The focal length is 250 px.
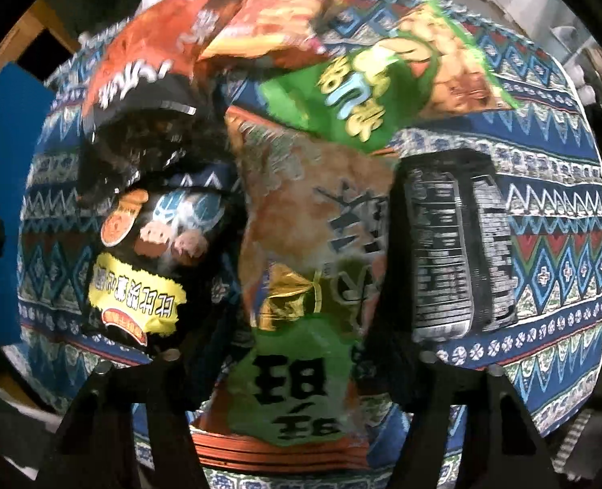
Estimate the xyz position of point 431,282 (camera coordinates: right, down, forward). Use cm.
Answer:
(5.8, 1.7, 9.8)

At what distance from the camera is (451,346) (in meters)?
0.11

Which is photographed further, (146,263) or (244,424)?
(146,263)

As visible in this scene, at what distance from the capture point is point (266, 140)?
0.269 ft

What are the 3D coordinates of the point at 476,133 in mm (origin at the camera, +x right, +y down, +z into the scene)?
(125, -79, 131)

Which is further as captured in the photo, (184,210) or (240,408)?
(184,210)

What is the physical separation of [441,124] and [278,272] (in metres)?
0.15

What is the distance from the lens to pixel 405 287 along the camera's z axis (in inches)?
3.94

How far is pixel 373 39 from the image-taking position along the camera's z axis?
0.14 m

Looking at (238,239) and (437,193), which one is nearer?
(437,193)

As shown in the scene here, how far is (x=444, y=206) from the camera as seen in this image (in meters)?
0.10

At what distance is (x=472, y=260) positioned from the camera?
98mm

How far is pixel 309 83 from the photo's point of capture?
0.11 meters

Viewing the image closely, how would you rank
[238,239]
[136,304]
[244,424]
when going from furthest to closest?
[238,239] → [136,304] → [244,424]

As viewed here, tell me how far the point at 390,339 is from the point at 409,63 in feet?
0.37

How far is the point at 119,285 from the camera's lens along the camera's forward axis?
97 millimetres

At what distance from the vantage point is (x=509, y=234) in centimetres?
10.0

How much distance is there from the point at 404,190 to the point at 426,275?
0.133 ft

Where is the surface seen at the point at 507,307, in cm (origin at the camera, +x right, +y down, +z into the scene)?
(10.5, 3.2, 9.1)

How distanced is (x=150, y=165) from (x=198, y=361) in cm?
9.3

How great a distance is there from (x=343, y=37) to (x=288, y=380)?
217 mm

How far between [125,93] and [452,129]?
0.19 metres

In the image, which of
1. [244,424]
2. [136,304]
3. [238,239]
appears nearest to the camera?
[244,424]
